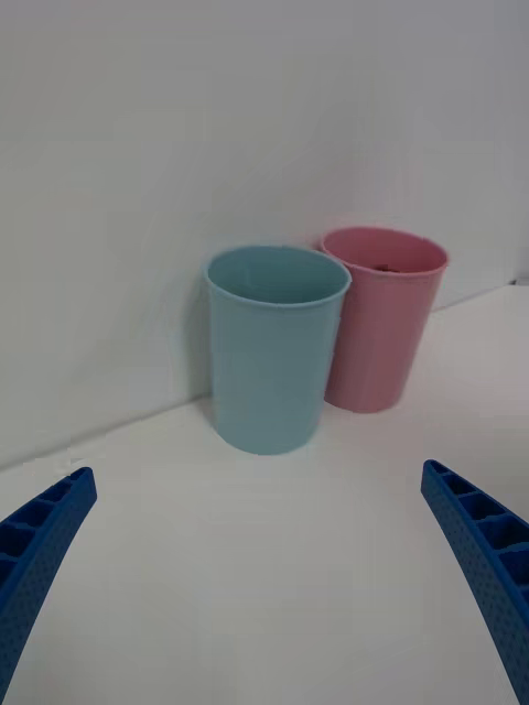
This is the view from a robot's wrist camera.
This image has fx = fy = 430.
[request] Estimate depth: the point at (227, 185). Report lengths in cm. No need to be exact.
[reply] 50 centimeters
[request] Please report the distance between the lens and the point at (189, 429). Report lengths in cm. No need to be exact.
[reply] 59 centimeters
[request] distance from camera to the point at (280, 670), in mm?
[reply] 356 millimeters
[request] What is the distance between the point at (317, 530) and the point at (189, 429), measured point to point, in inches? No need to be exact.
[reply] 9 inches
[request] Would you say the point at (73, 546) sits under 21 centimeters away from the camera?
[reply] no
